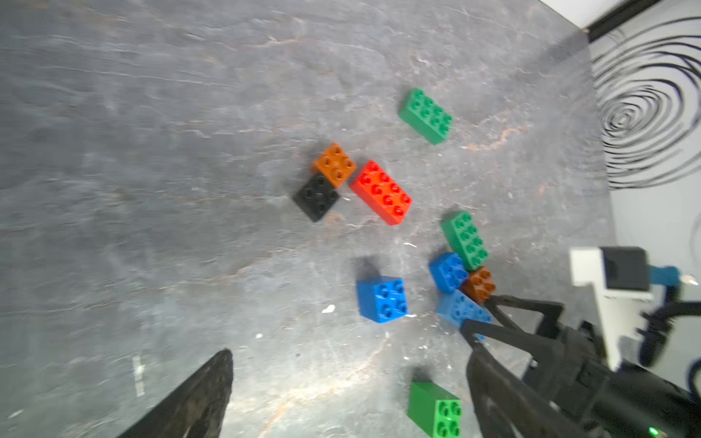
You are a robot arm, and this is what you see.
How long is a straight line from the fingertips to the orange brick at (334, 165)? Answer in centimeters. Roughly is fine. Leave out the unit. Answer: 17
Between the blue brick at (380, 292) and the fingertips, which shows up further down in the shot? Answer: the fingertips
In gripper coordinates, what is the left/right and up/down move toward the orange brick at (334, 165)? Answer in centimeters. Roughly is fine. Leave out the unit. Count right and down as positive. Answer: (-1, -3)
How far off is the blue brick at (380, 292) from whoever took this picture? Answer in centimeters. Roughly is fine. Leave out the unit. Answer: 22
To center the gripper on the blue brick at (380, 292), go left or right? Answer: right
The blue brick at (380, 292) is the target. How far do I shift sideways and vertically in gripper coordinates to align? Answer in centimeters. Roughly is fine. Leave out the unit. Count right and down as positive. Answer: (3, 6)
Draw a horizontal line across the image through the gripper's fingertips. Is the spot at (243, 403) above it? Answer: no
